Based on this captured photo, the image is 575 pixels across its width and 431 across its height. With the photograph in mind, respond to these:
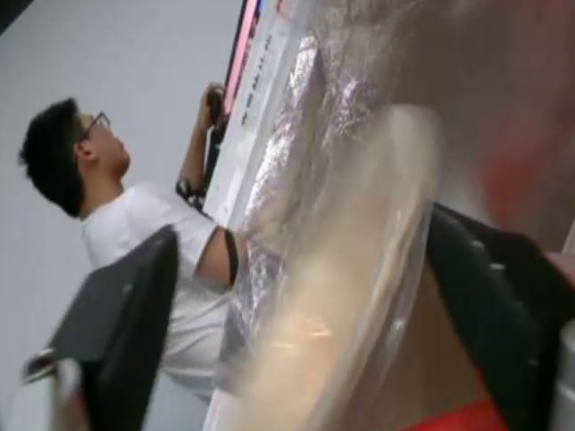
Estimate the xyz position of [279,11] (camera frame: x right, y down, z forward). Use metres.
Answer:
(-0.005, -0.084, 0.237)

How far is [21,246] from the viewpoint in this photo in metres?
2.371

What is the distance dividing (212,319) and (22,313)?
71.95 inches

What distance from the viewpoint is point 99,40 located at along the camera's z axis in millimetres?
2947

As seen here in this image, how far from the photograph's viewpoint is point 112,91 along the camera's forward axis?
284.0 centimetres

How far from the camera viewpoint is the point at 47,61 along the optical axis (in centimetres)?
280.3

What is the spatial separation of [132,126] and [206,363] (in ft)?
6.987

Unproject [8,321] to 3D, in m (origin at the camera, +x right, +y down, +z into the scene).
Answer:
(-1.485, 0.425, 2.219)

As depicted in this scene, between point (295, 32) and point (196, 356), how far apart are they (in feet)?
2.617

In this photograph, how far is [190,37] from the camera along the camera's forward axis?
3131 millimetres

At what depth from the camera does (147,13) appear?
3.112 m

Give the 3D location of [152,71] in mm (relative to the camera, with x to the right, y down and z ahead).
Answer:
(-943, -752, 2961)

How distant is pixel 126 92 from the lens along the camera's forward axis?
286.2 centimetres

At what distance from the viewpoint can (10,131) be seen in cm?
258.2

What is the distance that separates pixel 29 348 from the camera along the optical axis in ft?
7.156
